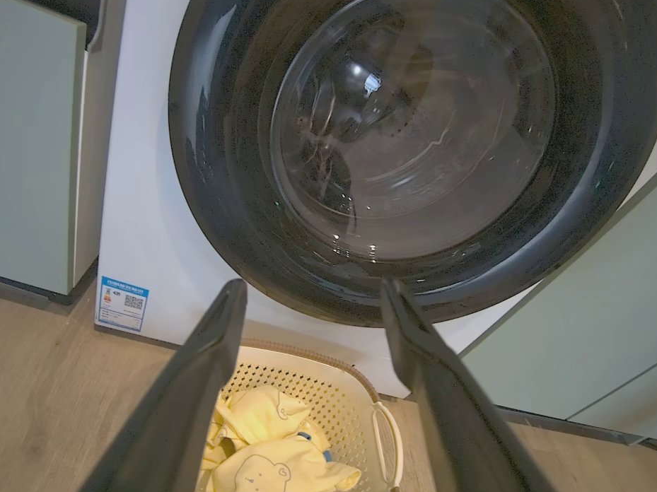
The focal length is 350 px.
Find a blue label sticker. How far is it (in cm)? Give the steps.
Position in the image: (122, 297)
Edges: (99, 298), (144, 310)
Size in pixels = sqrt((144 - 99)**2 + (310 - 298)**2) = 47 px
Physical size ~ 6.9 cm
Distance from the camera = focal length * physical size / size in pixels = 350 * 6.9 / 47 = 51.4 cm
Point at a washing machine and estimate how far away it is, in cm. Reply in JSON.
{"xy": [411, 136], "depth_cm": 40.5}
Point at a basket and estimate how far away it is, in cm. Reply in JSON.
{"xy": [307, 375], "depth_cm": 56.1}
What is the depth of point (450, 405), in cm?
6.6
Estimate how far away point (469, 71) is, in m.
0.354
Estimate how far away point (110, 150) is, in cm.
38.2
